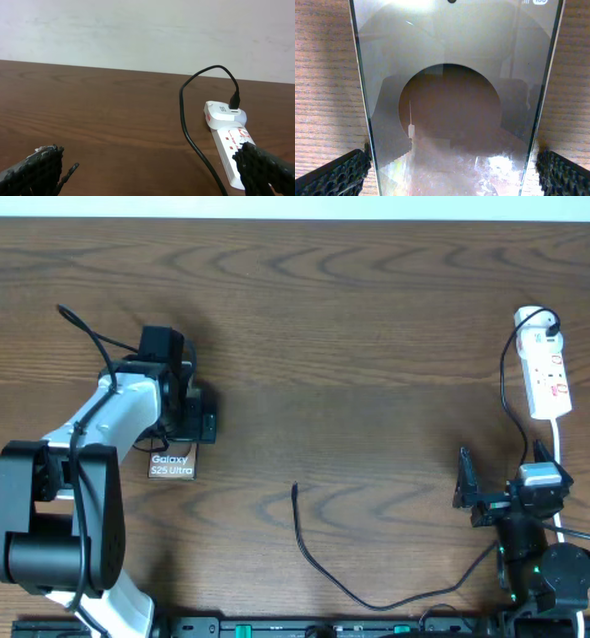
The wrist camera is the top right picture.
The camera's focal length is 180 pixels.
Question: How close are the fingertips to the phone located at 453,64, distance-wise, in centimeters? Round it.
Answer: About 5 centimeters

